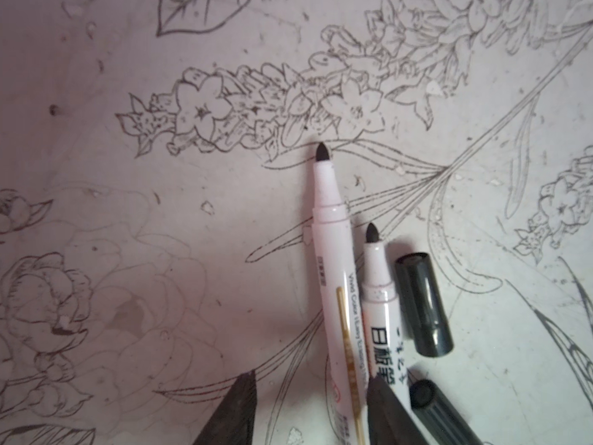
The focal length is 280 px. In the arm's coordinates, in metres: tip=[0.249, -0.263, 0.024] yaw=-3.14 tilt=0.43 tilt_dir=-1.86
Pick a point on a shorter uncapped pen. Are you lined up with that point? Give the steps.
Shorter uncapped pen: pixel (381, 311)
Going straight down, the gripper lands at: (302, 367)
Gap right in the image ≈ 0.027 m
Gap up in the image ≈ 0.023 m
Image right, in the arm's axes = (cos(yaw), sin(yaw)) = (cos(-3.14), sin(-3.14)) = (-1.000, -0.002)
Image up, in the arm's axes = (-sin(yaw), cos(yaw)) = (0.002, -1.000)
Move = gap right * image right + gap up * image up = 0.027 * (-1.000, -0.002) + 0.023 * (0.002, -1.000) = (-0.027, -0.023) m
New position = tip + move = (0.249, -0.263) + (-0.027, -0.023) = (0.222, -0.286) m
Length of the move = sqrt((-0.027)^2 + (-0.023)^2) = 0.035 m
Lined up (within 0.02 m)? 0.035 >= 0.02, so no
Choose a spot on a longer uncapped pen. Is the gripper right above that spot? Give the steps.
Longer uncapped pen: pixel (337, 311)
Going straight down, the gripper lands at: (302, 367)
Gap right in the image ≈ 0.011 m
Gap up in the image ≈ 0.024 m
Image right, in the arm's axes = (cos(yaw), sin(yaw)) = (cos(-3.14), sin(-3.14)) = (-1.000, -0.002)
Image up, in the arm's axes = (-sin(yaw), cos(yaw)) = (0.002, -1.000)
Move = gap right * image right + gap up * image up = 0.011 * (-1.000, -0.002) + 0.024 * (0.002, -1.000) = (-0.011, -0.024) m
New position = tip + move = (0.249, -0.263) + (-0.011, -0.024) = (0.238, -0.287) m
Length of the move = sqrt((-0.011)^2 + (-0.024)^2) = 0.026 m
Lined up (within 0.02 m)? 0.026 >= 0.02, so no
